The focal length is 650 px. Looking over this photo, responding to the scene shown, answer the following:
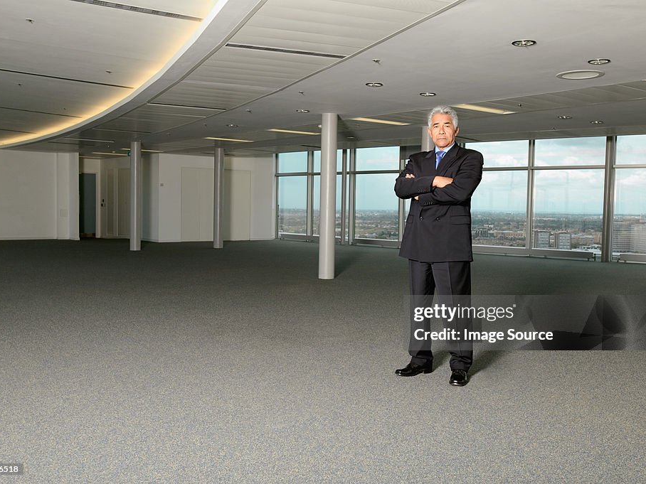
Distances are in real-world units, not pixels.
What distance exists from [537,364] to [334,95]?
6276 millimetres

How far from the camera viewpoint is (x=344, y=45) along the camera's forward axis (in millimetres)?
7052

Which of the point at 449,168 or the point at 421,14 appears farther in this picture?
the point at 421,14

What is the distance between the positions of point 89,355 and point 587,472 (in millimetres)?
4001

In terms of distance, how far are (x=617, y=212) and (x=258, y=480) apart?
51.7 feet

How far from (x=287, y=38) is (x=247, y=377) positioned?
3732 millimetres

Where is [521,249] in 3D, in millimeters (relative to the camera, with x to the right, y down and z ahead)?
(5667, 224, 18420)

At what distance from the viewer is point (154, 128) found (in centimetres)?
1558

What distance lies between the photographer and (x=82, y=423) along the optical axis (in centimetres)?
373

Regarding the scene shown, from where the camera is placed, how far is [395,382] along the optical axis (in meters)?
4.73

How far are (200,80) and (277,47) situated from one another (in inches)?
94.2

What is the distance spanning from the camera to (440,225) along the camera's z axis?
4450 millimetres

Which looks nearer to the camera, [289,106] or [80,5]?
[80,5]

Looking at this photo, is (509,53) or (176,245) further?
(176,245)

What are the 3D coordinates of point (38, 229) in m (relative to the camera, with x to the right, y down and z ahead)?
(-10.24, -0.44, 23.46)

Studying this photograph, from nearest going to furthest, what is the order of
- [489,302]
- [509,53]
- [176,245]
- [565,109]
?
1. [509,53]
2. [489,302]
3. [565,109]
4. [176,245]

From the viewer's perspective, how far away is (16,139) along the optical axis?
2061cm

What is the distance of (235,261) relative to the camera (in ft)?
49.0

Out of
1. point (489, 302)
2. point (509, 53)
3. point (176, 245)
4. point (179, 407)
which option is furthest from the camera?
point (176, 245)

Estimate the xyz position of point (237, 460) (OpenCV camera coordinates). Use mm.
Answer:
(-423, 1083, 3204)

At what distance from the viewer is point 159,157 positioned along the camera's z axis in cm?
2244

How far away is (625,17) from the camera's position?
591cm

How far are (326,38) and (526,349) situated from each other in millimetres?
3718
